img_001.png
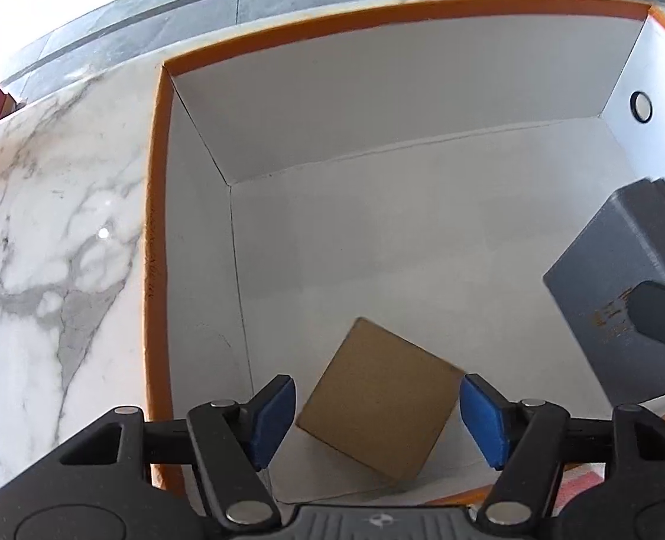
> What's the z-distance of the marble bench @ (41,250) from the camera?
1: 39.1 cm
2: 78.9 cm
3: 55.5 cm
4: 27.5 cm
4
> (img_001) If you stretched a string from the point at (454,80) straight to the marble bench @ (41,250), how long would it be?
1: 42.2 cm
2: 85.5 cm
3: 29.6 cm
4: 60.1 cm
3
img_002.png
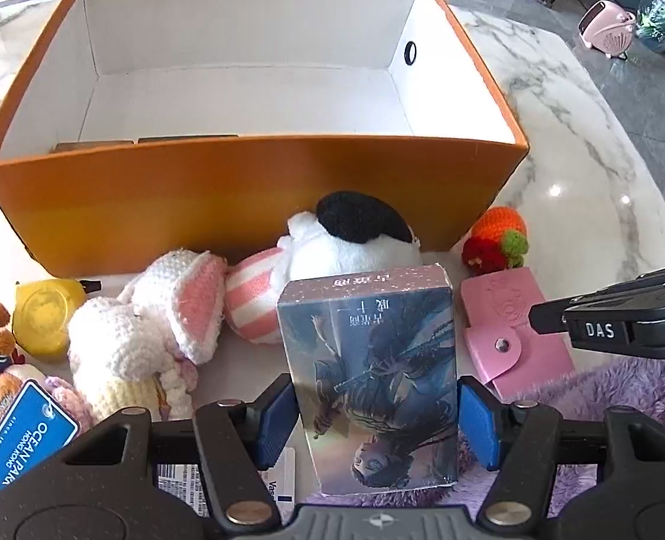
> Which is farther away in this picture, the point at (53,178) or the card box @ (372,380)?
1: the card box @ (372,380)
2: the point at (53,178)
2
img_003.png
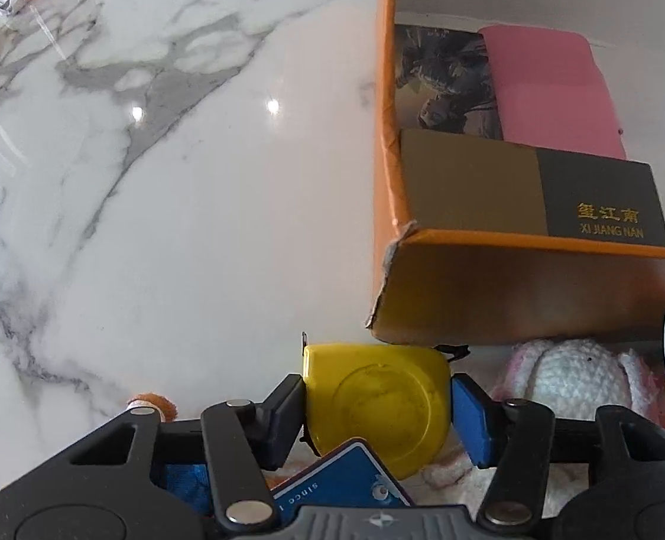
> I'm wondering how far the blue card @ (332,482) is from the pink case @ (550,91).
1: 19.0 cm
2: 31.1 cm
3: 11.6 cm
1
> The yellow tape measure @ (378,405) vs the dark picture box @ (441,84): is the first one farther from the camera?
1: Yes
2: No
2
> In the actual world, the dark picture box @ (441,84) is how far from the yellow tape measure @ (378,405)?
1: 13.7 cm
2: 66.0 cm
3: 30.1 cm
1
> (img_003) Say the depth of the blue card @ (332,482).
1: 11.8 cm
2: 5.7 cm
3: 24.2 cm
1
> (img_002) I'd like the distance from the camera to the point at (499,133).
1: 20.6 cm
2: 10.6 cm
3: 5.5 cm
1
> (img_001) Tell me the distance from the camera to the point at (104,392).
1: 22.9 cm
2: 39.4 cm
1
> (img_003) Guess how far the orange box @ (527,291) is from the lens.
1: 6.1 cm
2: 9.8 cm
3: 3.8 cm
2
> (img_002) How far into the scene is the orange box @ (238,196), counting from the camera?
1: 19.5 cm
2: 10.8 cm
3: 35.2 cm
1
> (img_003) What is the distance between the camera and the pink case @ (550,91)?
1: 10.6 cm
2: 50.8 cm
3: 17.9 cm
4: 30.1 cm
3
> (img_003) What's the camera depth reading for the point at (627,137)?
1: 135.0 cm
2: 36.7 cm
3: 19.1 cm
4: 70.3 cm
3
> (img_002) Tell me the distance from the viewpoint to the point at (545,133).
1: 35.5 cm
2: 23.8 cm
1
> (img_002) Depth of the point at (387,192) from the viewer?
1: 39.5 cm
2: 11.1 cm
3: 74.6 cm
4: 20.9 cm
4
